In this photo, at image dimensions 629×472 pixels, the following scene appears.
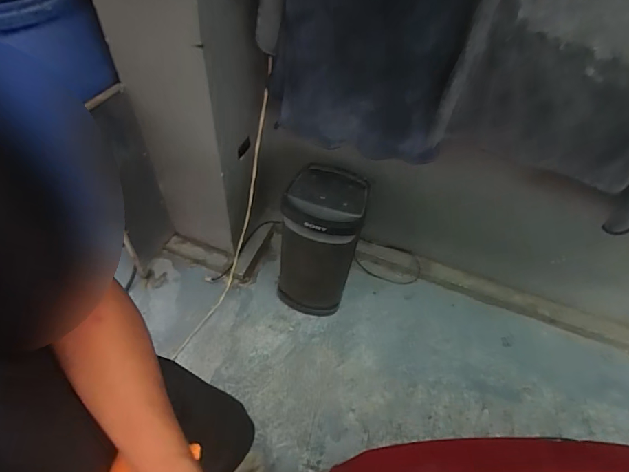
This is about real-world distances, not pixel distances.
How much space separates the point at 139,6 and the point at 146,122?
40.6 cm

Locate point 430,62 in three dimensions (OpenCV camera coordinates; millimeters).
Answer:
(272, -405, 895)

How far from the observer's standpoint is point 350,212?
1267 mm

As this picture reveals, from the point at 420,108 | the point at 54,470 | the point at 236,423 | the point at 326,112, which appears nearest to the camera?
the point at 54,470

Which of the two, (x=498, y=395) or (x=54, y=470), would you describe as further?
(x=498, y=395)

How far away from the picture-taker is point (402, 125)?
106.8cm

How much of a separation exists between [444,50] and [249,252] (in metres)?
1.290

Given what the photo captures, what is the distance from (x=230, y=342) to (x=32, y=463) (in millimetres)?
1340

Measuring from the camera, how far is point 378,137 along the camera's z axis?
1130 mm

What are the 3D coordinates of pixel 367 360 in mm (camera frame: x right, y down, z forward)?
(220, 514, 1593)

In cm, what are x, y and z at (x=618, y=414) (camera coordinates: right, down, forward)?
(122.4, 71.8, 153.2)

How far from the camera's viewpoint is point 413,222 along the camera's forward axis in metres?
1.725

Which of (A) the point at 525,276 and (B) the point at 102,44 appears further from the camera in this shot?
(A) the point at 525,276

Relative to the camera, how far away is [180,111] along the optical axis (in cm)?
123.6

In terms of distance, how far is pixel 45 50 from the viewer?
115.3 cm

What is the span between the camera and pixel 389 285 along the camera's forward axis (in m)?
1.827

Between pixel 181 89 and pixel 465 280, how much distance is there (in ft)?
4.675

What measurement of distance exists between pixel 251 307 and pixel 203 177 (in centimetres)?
59.3

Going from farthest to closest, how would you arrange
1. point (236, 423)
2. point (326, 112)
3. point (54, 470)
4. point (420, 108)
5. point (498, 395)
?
point (498, 395) > point (326, 112) > point (420, 108) > point (236, 423) > point (54, 470)

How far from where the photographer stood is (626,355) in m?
1.622

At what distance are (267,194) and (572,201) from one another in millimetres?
1254

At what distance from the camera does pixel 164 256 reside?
70.53 inches

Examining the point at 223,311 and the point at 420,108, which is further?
the point at 223,311
